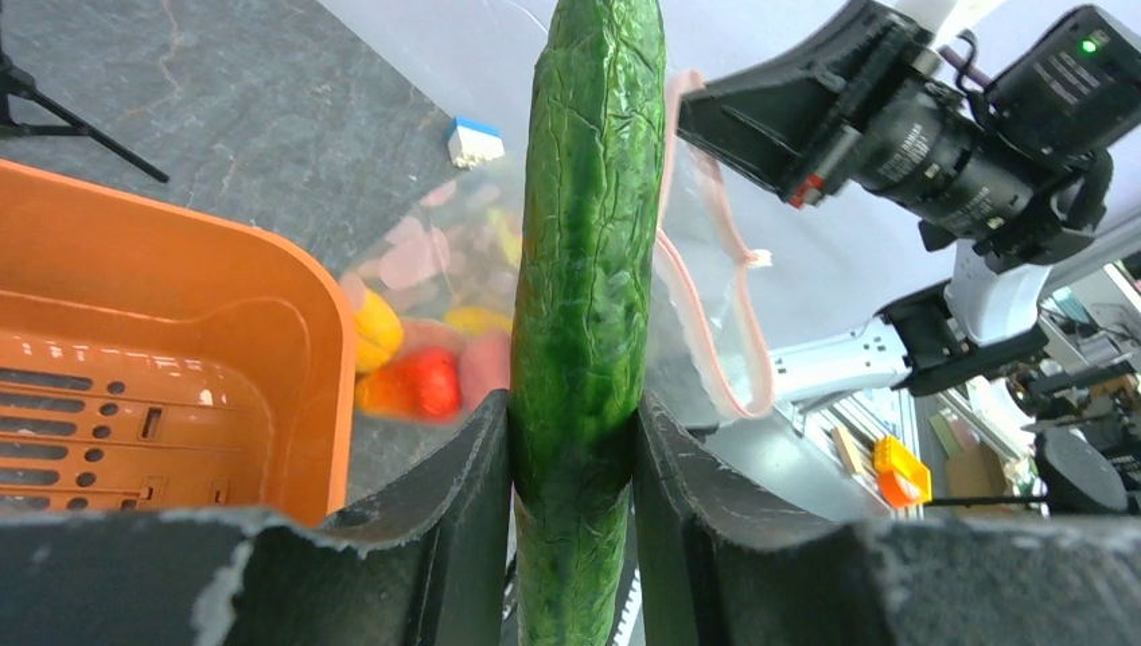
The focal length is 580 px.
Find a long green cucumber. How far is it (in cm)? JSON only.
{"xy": [596, 144], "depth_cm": 10.5}
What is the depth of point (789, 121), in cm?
30.7
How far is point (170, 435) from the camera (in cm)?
39.4
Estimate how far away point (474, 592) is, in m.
0.078
